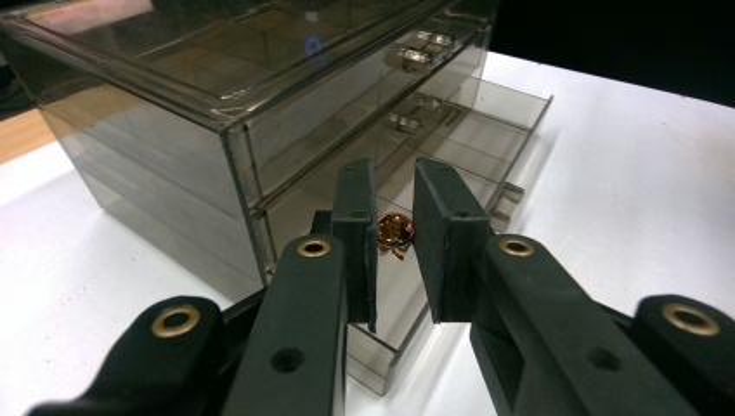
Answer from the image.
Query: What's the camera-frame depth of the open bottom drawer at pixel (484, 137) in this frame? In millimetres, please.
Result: 279 millimetres.
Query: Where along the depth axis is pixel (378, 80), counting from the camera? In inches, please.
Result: 6.2 inches.
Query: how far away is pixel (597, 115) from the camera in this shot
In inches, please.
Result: 12.3 inches.
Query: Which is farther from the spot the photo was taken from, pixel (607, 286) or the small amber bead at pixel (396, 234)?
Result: Pixel (607, 286).
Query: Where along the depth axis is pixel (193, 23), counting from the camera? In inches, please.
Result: 7.9 inches.
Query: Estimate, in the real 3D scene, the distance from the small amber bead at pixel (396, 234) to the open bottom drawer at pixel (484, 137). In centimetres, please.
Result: 20.6 centimetres.
